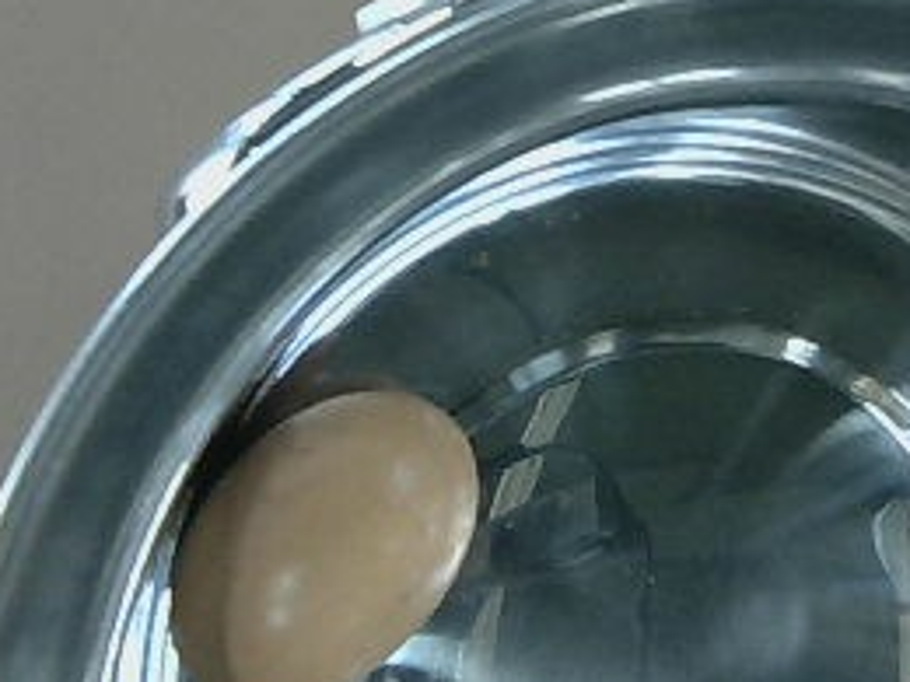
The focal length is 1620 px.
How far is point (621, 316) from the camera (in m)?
0.315
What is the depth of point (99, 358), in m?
0.216
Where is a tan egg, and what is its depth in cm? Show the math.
Pixel: (327, 543)
Endpoints: (195, 677), (452, 420)
Size in pixels = √((452 - 195)² + (677 - 420)²) = 363 px
Physical size ≈ 5.9 cm
Depth = focal length · physical size / size in pixels = 1620 · 5.9 / 363 = 26.3 cm
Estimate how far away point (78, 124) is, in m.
0.337
